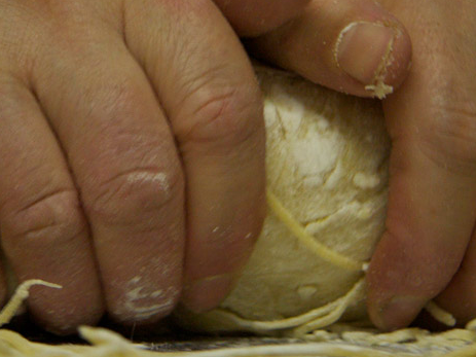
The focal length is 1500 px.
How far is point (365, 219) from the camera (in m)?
0.341
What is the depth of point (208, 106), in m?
0.311
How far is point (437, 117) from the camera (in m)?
0.325
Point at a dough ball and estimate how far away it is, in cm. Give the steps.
Location: (310, 212)
Edges: (281, 327), (339, 94)
Span in pixels = sqrt((339 - 281)^2 + (327 - 94)^2) = 240 px
Physical span ≈ 5.5 cm
Depth = focal length * physical span / span in pixels = 1500 * 5.5 / 240 = 34.4 cm
